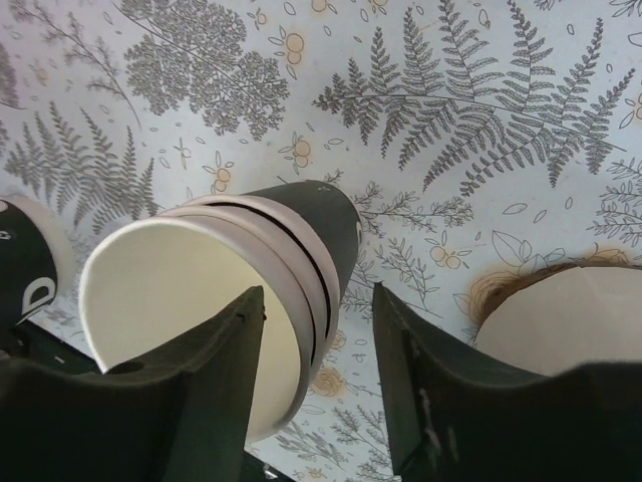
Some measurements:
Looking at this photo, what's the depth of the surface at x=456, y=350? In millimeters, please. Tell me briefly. Roughly 86 mm from the viewpoint.
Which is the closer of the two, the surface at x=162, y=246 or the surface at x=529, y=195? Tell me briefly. The surface at x=162, y=246 is in front.
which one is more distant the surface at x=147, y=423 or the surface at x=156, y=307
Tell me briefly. That would be the surface at x=156, y=307.
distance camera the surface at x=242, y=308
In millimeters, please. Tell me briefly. The surface at x=242, y=308 sits about 117 mm away.
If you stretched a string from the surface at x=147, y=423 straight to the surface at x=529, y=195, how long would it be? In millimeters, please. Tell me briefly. About 216 mm.
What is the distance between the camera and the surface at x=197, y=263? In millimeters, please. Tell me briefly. Roughly 169 mm.
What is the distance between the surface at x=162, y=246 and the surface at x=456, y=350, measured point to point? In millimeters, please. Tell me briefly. Approximately 111 mm.
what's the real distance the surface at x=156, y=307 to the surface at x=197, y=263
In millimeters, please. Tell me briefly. Looks like 24 mm.
